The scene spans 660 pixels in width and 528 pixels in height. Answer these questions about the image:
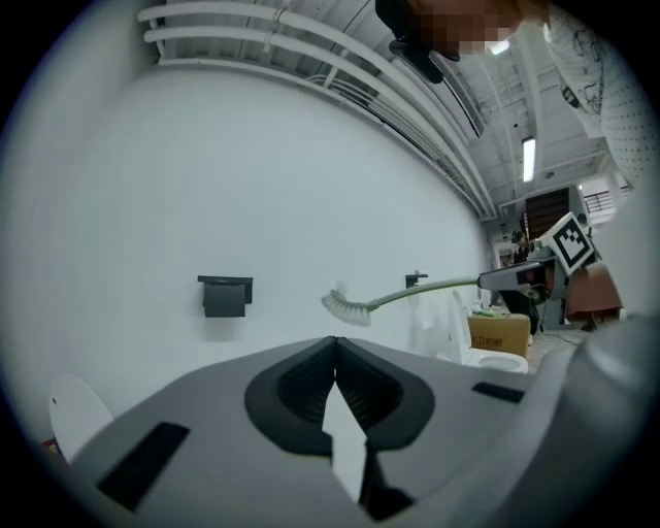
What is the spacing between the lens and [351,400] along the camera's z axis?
0.275ft

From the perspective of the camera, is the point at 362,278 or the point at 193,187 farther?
the point at 362,278

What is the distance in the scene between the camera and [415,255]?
1.139 m

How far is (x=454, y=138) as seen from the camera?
3.733 ft

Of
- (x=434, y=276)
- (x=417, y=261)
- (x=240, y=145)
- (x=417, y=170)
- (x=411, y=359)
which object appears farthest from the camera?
(x=417, y=170)

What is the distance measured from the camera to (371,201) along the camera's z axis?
96.4 cm

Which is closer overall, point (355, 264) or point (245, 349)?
point (245, 349)

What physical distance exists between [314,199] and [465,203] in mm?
3451

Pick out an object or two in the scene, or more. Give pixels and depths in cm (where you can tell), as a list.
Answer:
- brush [345, 306]
- dark holder [225, 295]: 43.1 cm

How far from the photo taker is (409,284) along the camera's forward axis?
101.4cm

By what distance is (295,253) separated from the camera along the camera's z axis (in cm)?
66.6

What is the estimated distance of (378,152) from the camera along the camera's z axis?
1.128 metres

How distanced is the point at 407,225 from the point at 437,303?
785 mm

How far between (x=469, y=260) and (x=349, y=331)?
2532 mm

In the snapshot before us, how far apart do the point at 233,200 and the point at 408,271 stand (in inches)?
44.91

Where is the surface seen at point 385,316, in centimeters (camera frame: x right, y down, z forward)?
(32.7, 32.5, 88.8)

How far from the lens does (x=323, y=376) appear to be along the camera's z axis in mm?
90

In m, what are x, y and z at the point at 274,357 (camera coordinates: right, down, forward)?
(-0.032, 0.054, 0.078)
